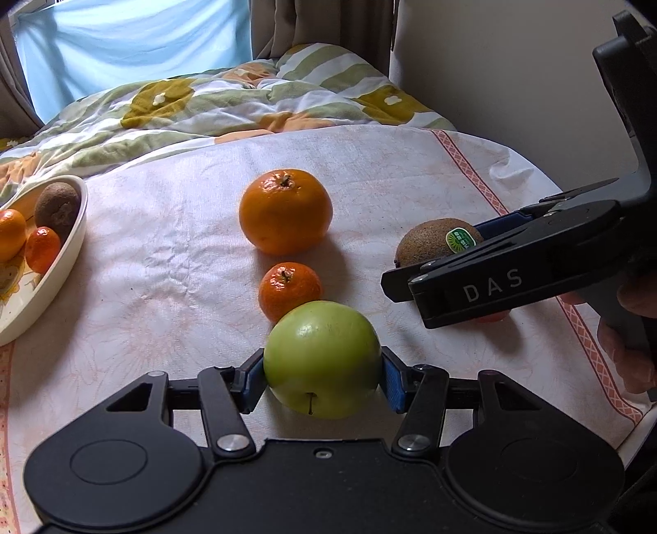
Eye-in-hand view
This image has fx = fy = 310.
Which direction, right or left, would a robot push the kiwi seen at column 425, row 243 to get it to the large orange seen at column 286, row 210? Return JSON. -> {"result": "left"}
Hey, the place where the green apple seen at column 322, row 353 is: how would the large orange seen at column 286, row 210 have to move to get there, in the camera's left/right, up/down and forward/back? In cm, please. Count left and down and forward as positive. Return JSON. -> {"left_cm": -2, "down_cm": 7, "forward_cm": -6}
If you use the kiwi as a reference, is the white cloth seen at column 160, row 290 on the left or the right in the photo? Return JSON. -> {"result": "left"}
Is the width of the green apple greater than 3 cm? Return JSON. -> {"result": true}
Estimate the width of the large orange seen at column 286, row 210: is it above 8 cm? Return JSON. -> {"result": false}
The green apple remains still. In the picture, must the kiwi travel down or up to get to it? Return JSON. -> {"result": "down"}
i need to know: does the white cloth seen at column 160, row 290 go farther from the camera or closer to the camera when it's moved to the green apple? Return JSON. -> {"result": "closer"}
